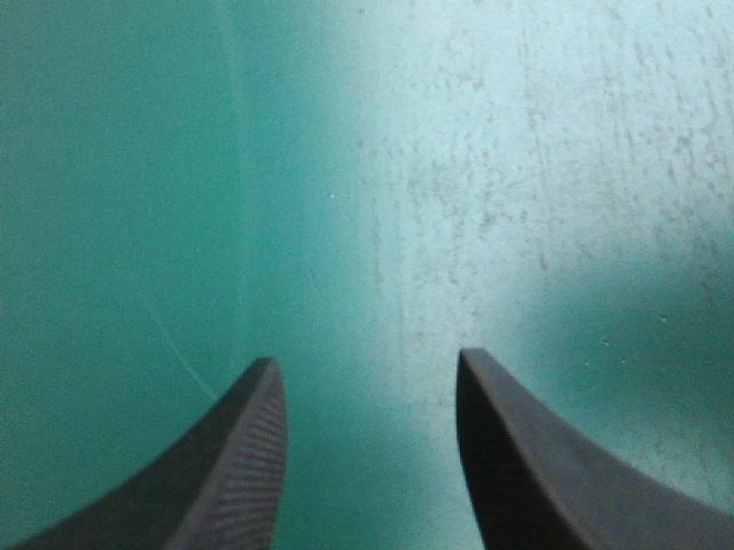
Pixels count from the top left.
1. Does the spot at <70, 437> or the spot at <289, 110> sit farther from the camera? Reply in plain English.
Looks like the spot at <289, 110>.
2. Estimate how far from the lens the spot at <567, 375> is. A rough figure will do. Reply in plain English.
The spot at <567, 375> sits about 26 cm away.
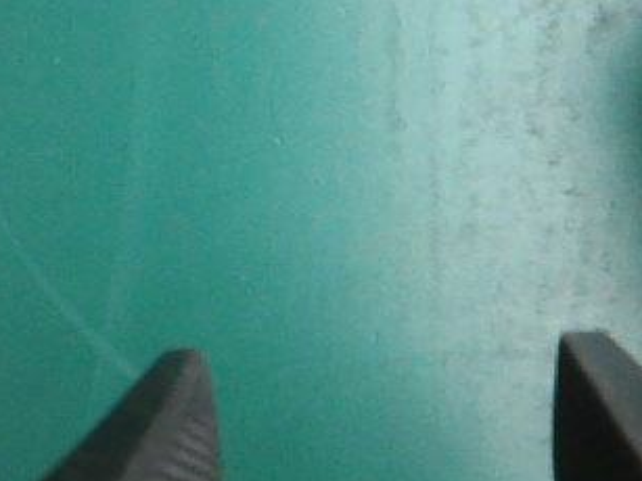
3. Estimate how far from the lens the spot at <379, 42> is. A rough figure will do. Reply in plain English.
The spot at <379, 42> sits about 27 cm away.
